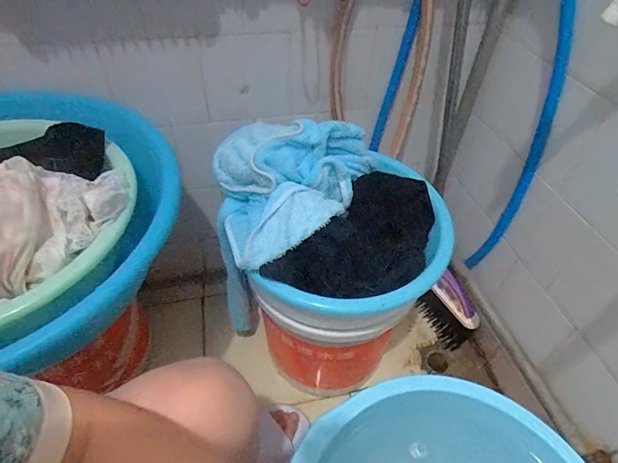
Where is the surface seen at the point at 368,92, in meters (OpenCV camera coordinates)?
(0.112, -0.265, 0.736)

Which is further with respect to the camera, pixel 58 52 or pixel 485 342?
pixel 485 342

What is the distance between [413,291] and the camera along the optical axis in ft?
1.706

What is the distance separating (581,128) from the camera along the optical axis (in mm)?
544

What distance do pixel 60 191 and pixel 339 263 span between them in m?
0.359

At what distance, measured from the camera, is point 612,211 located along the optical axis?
20.61 inches

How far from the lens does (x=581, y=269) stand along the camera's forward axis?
0.586 metres

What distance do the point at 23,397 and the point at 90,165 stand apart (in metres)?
0.440

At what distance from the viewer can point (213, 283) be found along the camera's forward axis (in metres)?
0.980

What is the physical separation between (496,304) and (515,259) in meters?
0.102

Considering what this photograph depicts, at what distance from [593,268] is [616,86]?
0.250 m

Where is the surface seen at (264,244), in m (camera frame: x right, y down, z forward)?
(-0.058, 0.016, 0.507)

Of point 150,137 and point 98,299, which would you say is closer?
point 98,299

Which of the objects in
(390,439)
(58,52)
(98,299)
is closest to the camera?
(98,299)

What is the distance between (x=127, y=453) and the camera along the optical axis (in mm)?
279

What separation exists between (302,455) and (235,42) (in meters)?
0.591

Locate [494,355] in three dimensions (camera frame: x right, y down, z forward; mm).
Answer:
(393, 262, 832)

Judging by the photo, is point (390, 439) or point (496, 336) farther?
point (496, 336)

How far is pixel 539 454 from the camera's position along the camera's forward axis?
42.7 centimetres

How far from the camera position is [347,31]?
0.640 meters

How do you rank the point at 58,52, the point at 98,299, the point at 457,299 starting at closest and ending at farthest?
the point at 98,299, the point at 58,52, the point at 457,299

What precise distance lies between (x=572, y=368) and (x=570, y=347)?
1.33 inches

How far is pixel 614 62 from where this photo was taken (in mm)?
477
